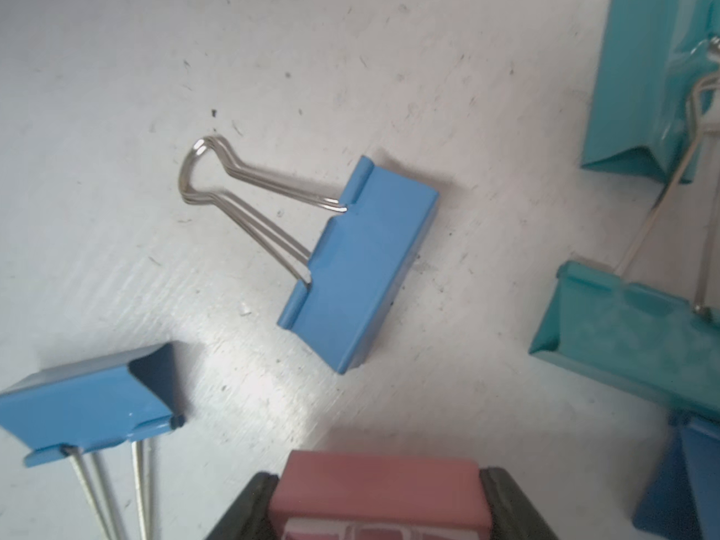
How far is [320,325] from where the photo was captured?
97mm

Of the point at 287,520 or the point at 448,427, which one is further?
the point at 448,427

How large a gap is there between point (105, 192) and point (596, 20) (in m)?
0.156

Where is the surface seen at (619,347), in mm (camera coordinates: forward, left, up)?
(92, -63, -18)

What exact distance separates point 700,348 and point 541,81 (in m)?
0.077

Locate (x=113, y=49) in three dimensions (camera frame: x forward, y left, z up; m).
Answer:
(0.119, 0.081, 0.067)

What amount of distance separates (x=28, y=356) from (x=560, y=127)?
0.585 ft

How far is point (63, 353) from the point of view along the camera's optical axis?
11.8 cm

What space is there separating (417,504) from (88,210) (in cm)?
12.6

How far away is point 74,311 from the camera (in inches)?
4.64

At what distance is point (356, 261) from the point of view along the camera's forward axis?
9.7cm

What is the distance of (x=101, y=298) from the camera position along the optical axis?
0.117m

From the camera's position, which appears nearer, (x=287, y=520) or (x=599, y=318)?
(x=287, y=520)

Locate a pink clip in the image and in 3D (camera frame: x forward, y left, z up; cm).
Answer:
[379,494], at (7.7, -0.4, -4.4)

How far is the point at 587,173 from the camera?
4.14 inches

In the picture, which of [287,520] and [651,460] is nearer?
[287,520]

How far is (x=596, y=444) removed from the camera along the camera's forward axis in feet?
0.337

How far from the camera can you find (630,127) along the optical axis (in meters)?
0.095
